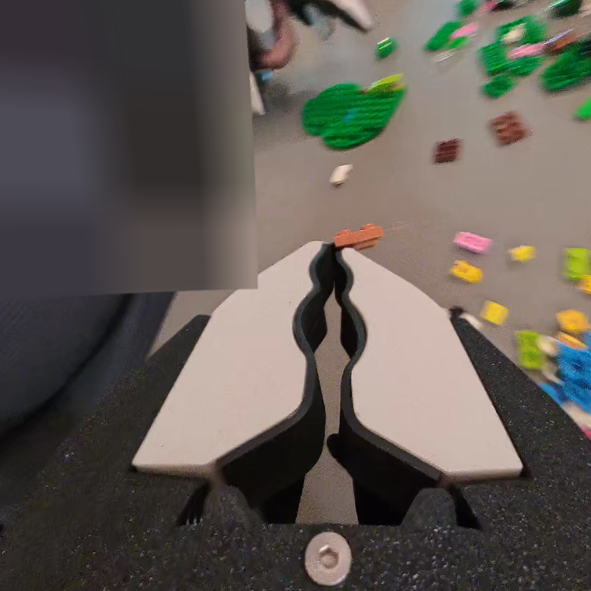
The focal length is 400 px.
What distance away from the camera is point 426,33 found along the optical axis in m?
0.340

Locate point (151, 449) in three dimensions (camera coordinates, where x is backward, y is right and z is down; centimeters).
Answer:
(-6.9, -2.3, 2.5)

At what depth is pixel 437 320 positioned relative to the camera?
91 mm

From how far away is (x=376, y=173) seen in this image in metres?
0.285

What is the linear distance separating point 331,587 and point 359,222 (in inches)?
9.48

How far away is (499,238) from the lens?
0.210 meters

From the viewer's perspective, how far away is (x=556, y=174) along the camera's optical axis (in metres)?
0.209

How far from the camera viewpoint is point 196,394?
7.8 cm

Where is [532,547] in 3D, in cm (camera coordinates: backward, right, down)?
(-5.3, 3.2, 3.4)

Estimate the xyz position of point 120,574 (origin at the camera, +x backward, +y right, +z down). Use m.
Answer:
(-0.051, -0.020, 0.033)

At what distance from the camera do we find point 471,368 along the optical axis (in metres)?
0.079

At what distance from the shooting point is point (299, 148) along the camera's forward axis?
1.151 ft

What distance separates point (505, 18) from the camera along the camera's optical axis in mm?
294
